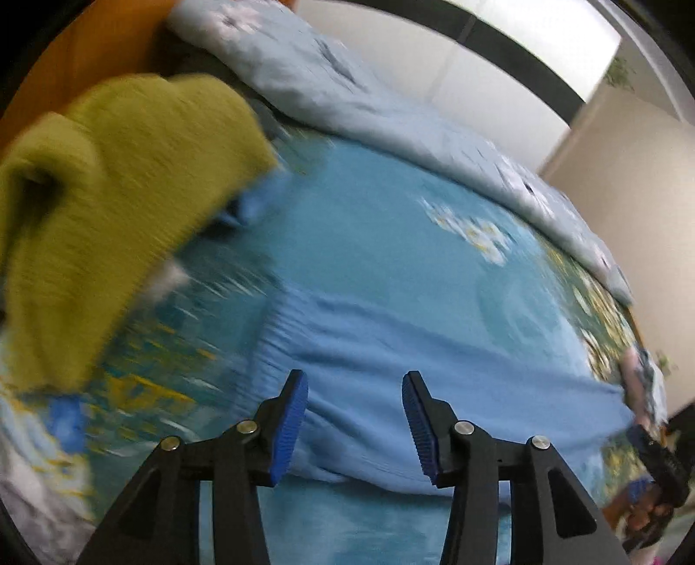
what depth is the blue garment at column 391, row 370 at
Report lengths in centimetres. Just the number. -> 22
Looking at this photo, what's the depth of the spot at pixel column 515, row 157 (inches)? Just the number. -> 59
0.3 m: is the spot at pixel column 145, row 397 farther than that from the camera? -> no
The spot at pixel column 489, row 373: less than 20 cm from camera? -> no
